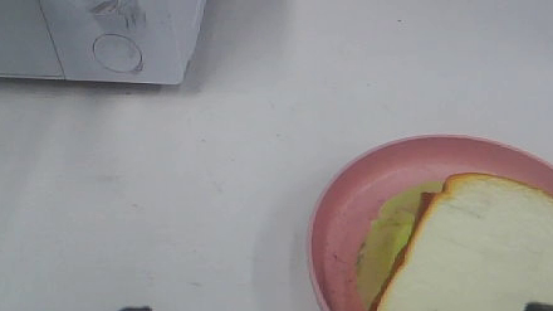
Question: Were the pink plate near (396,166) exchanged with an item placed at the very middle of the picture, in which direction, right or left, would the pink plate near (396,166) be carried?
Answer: Left

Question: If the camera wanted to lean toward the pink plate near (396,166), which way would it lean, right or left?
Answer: Right

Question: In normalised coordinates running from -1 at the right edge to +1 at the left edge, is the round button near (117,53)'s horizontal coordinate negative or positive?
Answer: Positive

